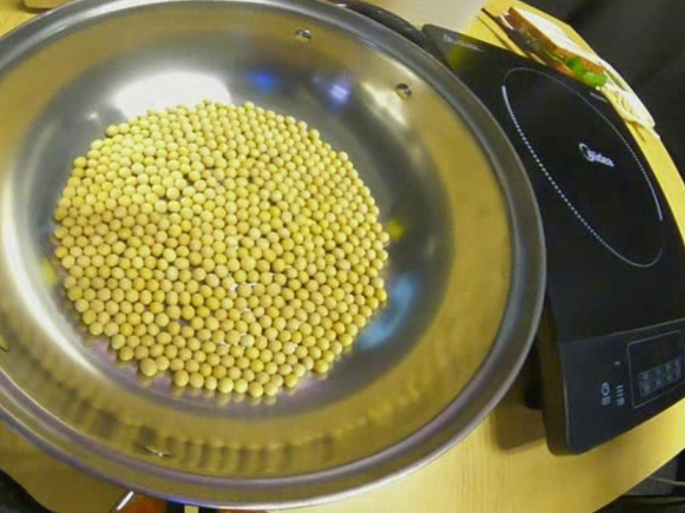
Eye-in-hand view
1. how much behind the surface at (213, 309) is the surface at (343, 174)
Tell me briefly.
0.055 meters.
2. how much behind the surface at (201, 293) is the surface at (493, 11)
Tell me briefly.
0.352 meters.
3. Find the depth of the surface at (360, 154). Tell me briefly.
Roughly 0.240 meters from the viewpoint.
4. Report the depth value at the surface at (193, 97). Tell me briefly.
I'd estimate 0.215 meters.
